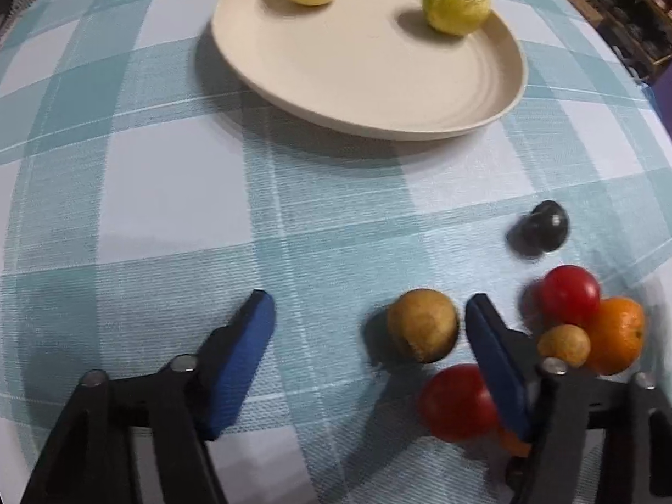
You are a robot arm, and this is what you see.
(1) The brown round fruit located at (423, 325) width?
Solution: approx. 1.1 inches
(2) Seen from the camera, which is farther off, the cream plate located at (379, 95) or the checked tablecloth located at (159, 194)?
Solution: the cream plate
